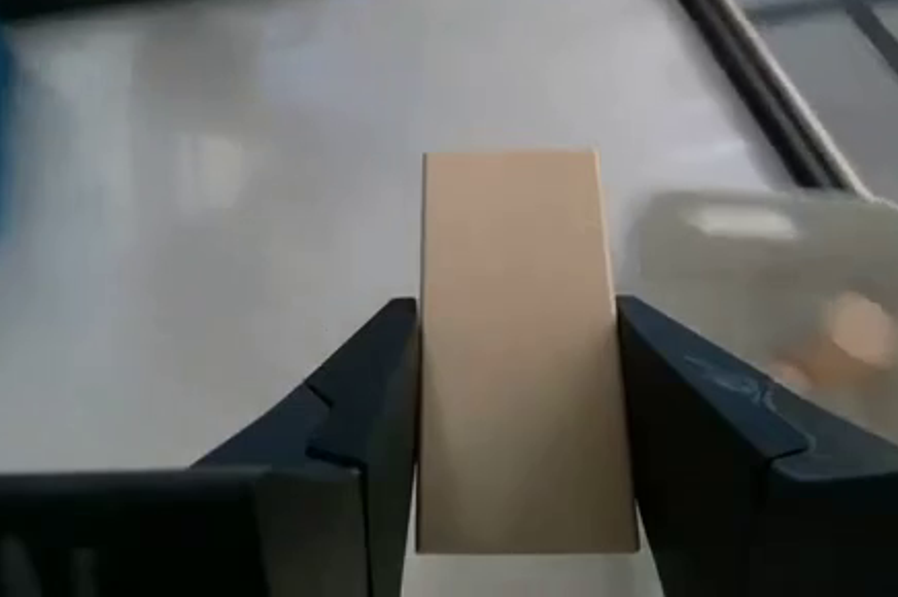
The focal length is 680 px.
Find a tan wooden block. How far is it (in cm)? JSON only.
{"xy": [526, 493], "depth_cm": 8.8}
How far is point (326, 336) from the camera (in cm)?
34.9
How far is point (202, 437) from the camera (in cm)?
32.0
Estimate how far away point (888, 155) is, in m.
1.445
